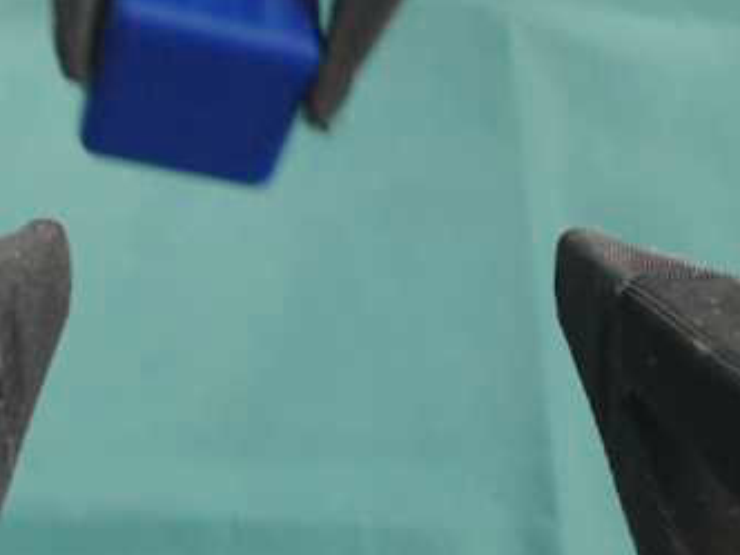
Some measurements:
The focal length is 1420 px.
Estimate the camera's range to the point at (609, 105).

Approximately 60.2 centimeters.

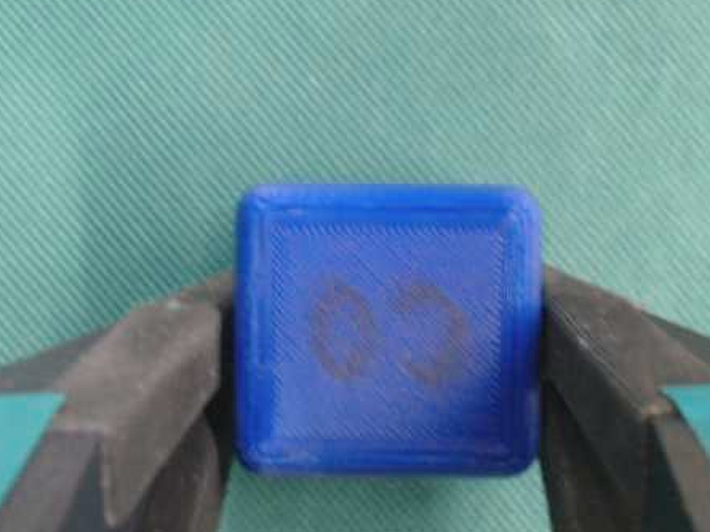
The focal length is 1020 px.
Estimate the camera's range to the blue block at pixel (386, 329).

Approximately 13.6 centimeters.

